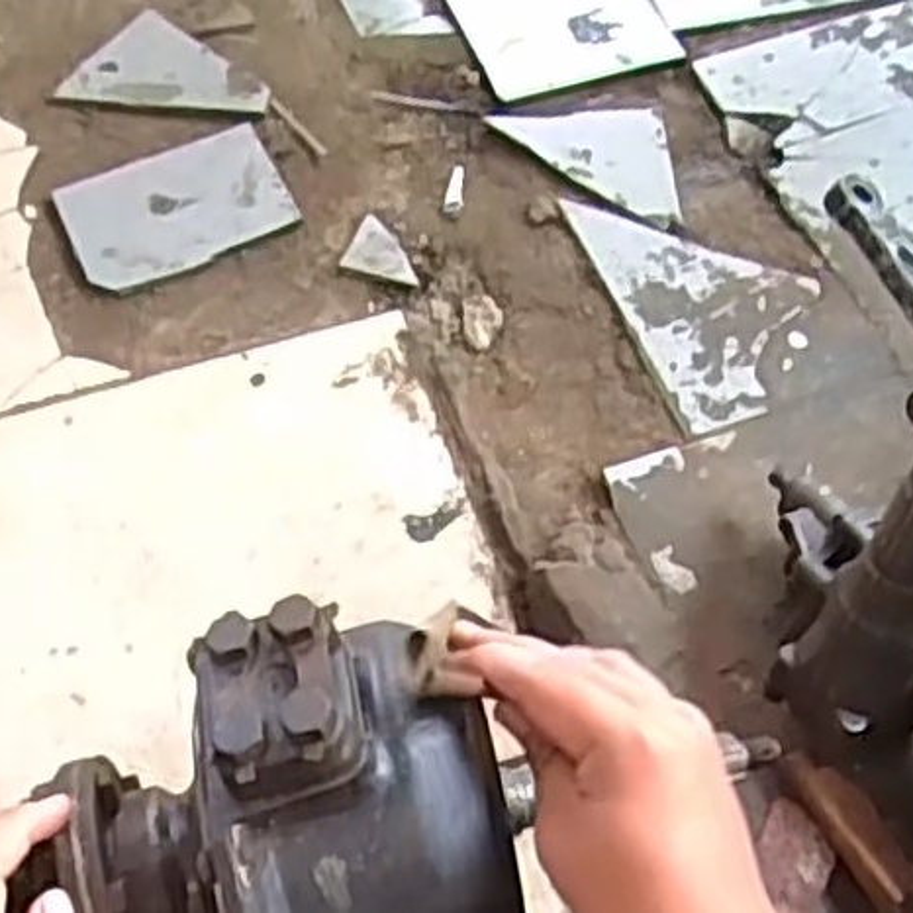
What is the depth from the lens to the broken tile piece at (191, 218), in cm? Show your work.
Opposite edges: (71, 248), (279, 174)
Real size parallel to the image plane ≈ 19.4 cm
Apparent size = √((279 - 71)² + (248 - 174)²) = 221 px
Focal length ≈ 1270 px
Distance from the camera = focal length · real size / apparent size = 1270 · 19.4 / 221 = 111.5 cm
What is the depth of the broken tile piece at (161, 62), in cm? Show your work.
Opposite edges: (59, 83), (270, 95)
Real size parallel to the image plane ≈ 19.7 cm
Apparent size = √((270 - 59)² + (95 - 83)²) = 211 px
Distance from the camera = focal length · real size / apparent size = 1270 · 19.7 / 211 = 118.6 cm
